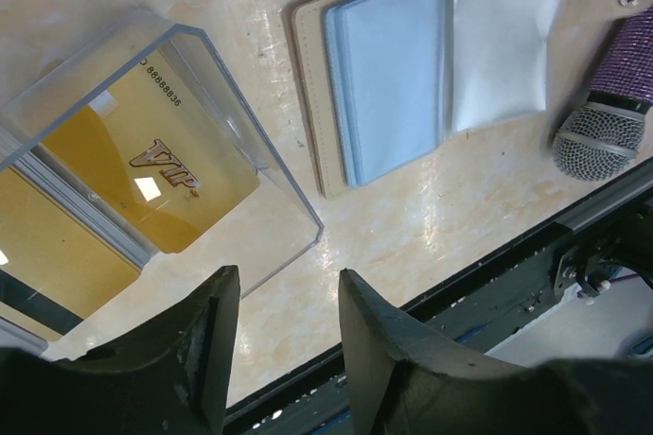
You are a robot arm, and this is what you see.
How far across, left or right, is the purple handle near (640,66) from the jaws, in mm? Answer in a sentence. Compared with the fingertips, the purple handle near (640,66) sits off to the side by 225 mm to the right.
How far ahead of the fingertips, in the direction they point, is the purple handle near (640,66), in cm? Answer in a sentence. The axial distance from the jaws to the purple handle near (640,66) is 16.3 cm.
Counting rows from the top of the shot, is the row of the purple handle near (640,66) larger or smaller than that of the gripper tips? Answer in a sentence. The row number is smaller for the purple handle near (640,66).
